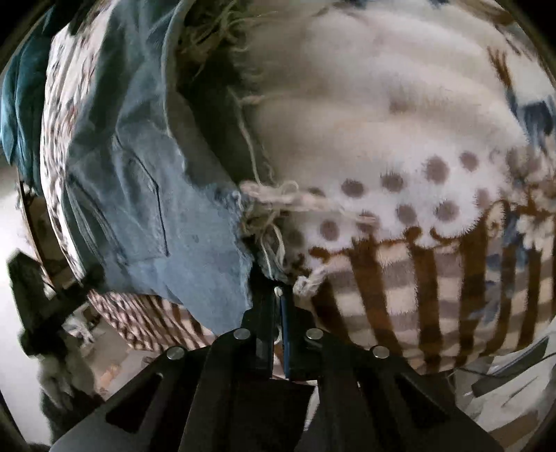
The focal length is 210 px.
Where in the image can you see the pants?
[146,194]

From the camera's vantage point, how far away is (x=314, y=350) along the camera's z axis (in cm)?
8.0

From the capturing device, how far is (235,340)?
81mm

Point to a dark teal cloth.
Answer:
(17, 87)

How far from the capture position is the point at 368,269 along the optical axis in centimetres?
13.7

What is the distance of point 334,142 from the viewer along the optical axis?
0.363 ft

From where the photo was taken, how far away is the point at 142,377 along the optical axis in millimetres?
56

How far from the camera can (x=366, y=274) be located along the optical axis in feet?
0.454

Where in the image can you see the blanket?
[399, 138]

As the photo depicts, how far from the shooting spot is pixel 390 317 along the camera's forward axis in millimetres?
146

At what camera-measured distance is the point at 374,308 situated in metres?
0.148
